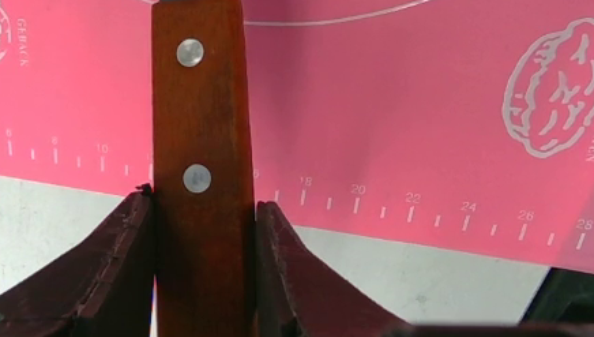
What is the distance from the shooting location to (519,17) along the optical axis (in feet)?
0.600

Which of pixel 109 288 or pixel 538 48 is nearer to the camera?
pixel 109 288

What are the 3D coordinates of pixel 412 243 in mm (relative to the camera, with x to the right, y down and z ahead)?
(41, 27, 223)

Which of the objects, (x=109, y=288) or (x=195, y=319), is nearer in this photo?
(x=109, y=288)

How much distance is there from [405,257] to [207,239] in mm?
111

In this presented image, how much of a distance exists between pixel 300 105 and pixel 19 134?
10.9cm

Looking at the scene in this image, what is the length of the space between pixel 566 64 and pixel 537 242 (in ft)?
0.212

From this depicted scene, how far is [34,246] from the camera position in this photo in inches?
9.54

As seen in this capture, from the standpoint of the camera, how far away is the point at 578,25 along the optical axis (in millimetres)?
183

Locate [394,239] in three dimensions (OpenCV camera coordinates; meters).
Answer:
(0.035, 0.026, 0.223)

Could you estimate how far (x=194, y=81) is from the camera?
13.8 centimetres

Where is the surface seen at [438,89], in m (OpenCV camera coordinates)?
(0.045, -0.026, 0.195)

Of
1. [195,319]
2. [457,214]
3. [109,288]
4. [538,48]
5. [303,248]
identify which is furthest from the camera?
[457,214]

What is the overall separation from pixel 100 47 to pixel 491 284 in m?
0.166

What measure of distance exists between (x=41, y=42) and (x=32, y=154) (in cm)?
4.7

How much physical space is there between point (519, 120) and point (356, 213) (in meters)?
0.063

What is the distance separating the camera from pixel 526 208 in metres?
0.213

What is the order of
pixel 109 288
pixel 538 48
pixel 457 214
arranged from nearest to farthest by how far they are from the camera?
pixel 109 288 → pixel 538 48 → pixel 457 214

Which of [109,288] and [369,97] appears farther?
[369,97]

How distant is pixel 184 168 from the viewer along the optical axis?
0.448 ft

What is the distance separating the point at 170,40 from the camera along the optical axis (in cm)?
13.9

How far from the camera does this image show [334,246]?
0.747 feet

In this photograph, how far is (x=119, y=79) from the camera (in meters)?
0.203
